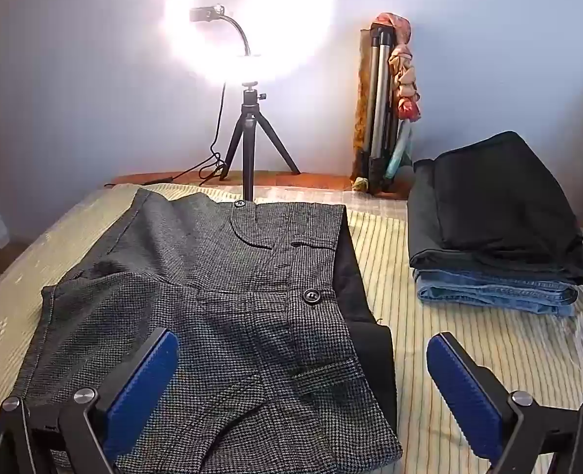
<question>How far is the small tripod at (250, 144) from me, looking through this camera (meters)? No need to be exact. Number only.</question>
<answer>0.48</answer>
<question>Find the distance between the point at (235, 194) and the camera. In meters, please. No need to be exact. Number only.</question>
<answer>0.51</answer>
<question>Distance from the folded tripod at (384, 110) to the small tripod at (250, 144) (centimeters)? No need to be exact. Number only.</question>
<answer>23</answer>
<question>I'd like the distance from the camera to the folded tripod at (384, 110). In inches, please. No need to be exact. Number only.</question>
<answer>17</answer>
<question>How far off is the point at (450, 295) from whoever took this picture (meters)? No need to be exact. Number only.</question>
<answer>0.29</answer>
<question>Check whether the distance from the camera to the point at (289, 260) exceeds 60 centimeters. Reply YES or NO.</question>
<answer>NO</answer>
